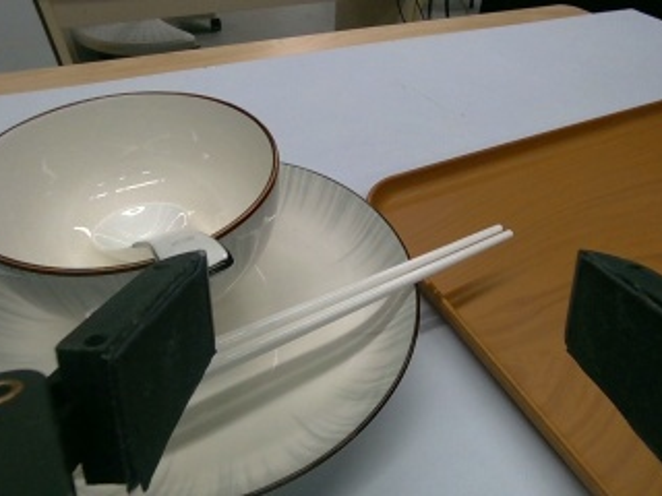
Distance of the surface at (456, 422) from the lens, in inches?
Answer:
7.1
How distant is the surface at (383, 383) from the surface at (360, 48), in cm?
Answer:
38.3
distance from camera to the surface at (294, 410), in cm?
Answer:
17.3
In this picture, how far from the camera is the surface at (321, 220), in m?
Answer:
0.240
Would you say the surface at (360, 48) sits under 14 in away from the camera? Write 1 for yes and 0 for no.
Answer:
0
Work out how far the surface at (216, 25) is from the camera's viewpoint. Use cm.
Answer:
188.1
